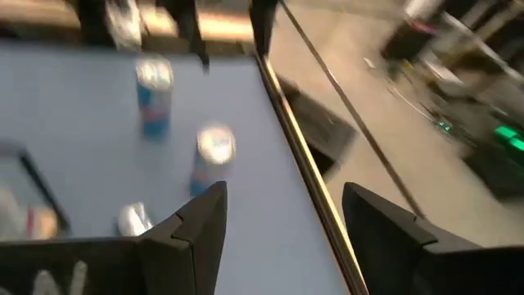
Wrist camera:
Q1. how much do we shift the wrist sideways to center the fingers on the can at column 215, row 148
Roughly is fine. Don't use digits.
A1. Eight centimetres to the left

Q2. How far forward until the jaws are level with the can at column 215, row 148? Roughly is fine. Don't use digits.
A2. Twenty-three centimetres

